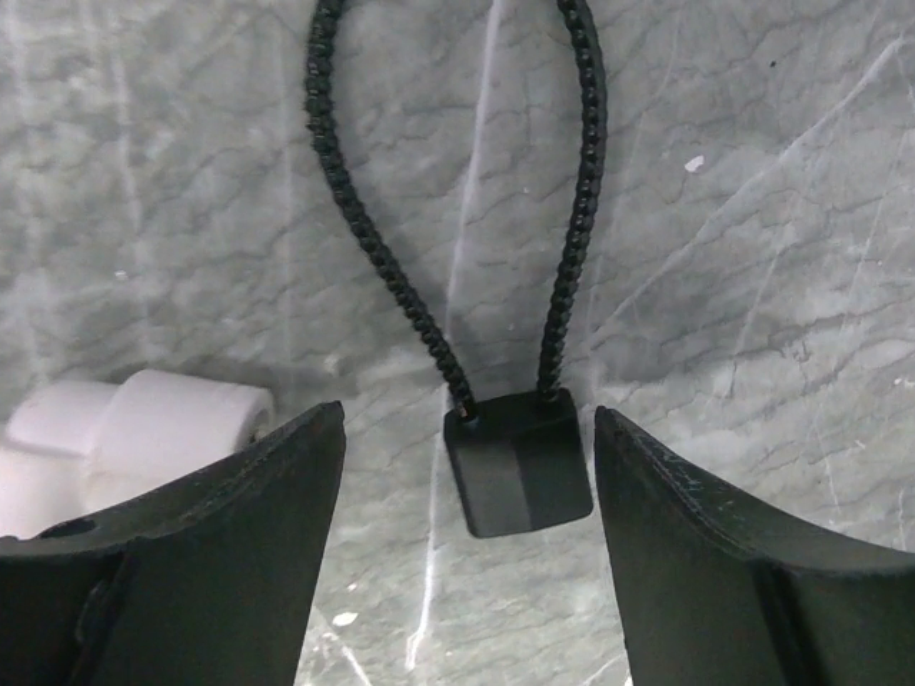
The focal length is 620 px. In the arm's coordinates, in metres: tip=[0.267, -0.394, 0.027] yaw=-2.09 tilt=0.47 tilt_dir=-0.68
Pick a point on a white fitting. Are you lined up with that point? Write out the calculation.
White fitting: pixel (95, 442)
Spot straight below the gripper: (466, 416)
Offset right in the image ≈ -0.080 m
Offset up in the image ≈ 0.005 m (measured parallel to the ground, though from here the point appears below the landing spot)
Image right, in the arm's axes = (cos(yaw), sin(yaw)) = (cos(-2.09), sin(-2.09)) = (-0.496, -0.868)
Image up, in the arm's axes = (-sin(yaw), cos(yaw)) = (0.868, -0.496)
Move = offset right × image right + offset up × image up = -0.080 × (-0.496, -0.868) + 0.005 × (0.868, -0.496) = (0.044, 0.067) m
New position = tip + move = (0.267, -0.394) + (0.044, 0.067) = (0.311, -0.327) m
Distance to move = √(0.044² + 0.067²) = 0.080 m
Lined up (within 0.02 m)? 0.080 ≥ 0.02, so no
